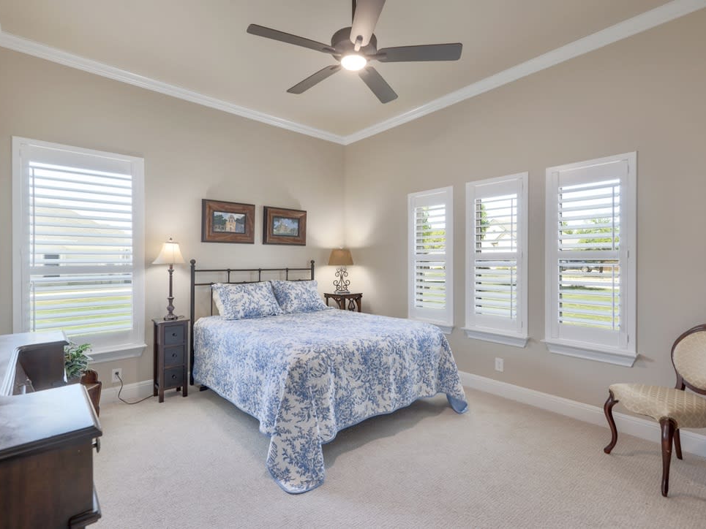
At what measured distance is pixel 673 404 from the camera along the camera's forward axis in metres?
2.19

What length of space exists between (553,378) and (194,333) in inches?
132

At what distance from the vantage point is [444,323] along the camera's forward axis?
4.04 metres

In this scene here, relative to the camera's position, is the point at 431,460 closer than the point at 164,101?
Yes

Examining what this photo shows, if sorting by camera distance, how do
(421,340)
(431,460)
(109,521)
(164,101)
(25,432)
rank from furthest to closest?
(164,101), (421,340), (431,460), (109,521), (25,432)

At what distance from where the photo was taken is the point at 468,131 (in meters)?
3.86

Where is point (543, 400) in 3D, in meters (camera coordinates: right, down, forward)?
(1.68, 1.19, 3.34)

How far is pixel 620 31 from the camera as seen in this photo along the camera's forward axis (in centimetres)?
283

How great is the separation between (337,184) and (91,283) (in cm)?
312

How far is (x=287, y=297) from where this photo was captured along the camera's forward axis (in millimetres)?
4150

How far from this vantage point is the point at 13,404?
0.95 m

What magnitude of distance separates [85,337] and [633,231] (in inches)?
178

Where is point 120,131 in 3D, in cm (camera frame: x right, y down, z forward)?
(-215, -123, 350)

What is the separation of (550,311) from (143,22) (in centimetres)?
393

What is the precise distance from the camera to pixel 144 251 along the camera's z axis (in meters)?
3.62

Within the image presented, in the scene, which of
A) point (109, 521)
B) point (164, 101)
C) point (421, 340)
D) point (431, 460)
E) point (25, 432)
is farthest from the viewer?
point (164, 101)

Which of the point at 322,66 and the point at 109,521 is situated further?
the point at 322,66

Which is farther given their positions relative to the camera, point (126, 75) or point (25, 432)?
point (126, 75)

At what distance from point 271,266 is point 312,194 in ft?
3.69

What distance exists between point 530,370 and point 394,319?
1292mm

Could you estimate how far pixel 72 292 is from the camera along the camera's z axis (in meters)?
3.24

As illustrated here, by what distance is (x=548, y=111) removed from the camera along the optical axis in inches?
130

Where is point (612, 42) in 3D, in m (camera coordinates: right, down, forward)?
(1.98, -1.70, 2.90)
